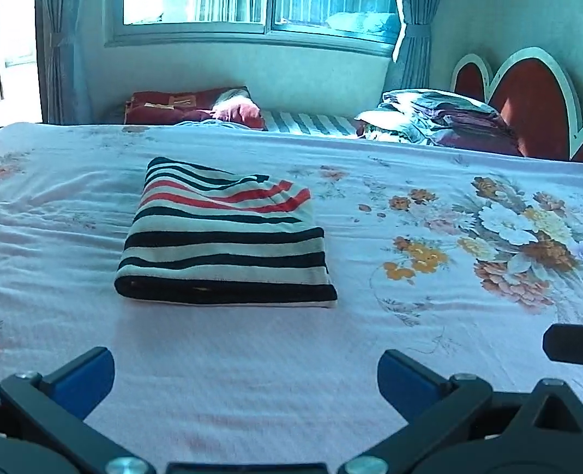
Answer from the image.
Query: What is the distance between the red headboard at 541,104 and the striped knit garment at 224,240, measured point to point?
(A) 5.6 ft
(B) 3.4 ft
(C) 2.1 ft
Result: (A) 5.6 ft
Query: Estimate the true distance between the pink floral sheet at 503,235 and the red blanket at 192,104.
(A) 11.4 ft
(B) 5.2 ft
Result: (B) 5.2 ft
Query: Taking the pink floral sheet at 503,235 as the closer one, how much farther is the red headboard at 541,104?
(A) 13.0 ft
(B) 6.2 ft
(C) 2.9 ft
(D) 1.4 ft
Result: (C) 2.9 ft
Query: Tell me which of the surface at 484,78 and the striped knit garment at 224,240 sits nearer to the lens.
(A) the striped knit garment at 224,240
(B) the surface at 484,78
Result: (A) the striped knit garment at 224,240
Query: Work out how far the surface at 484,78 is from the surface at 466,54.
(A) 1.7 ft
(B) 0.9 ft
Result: (B) 0.9 ft
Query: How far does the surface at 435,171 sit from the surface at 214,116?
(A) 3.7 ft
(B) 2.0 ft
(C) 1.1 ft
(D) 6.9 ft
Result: (A) 3.7 ft
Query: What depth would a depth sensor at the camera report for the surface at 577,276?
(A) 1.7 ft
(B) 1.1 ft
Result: (A) 1.7 ft
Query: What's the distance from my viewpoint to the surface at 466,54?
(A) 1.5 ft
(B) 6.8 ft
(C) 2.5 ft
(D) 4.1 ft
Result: (B) 6.8 ft
